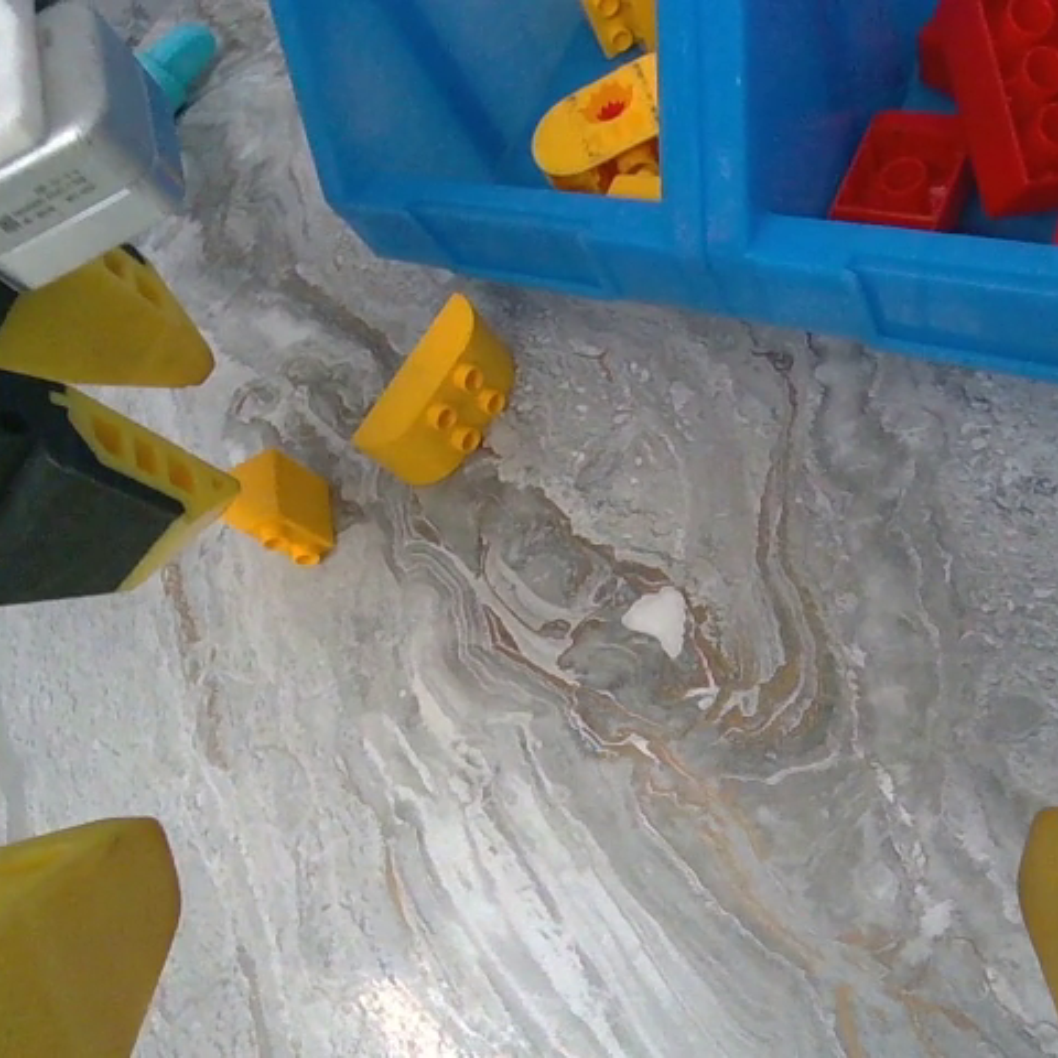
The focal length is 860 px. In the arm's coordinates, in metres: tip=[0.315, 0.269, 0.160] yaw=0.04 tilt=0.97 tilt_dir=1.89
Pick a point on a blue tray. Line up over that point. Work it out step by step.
Blue tray: pixel (424, 93)
Spot straight below the gripper: (818, 917)
Gap right in the picture ≈ -0.094 m
Gap up in the picture ≈ 0.276 m
Picture right, in the arm's axes = (cos(yaw), sin(yaw)) = (cos(0.04), sin(0.04)) = (0.999, 0.040)
Picture up, in the arm's axes = (-sin(yaw), cos(yaw)) = (-0.040, 0.999)
Move = gap right * picture right + gap up * picture up = -0.094 * (0.999, 0.040) + 0.276 * (-0.040, 0.999) = (-0.105, 0.272) m
Goal = tip + move = (0.315, 0.269) + (-0.105, 0.272) = (0.210, 0.541) m
Distance to move = sqrt((-0.105)^2 + 0.272^2) = 0.292 m
Lined up already (within 0.02 m)? 0.292 >= 0.02, so no
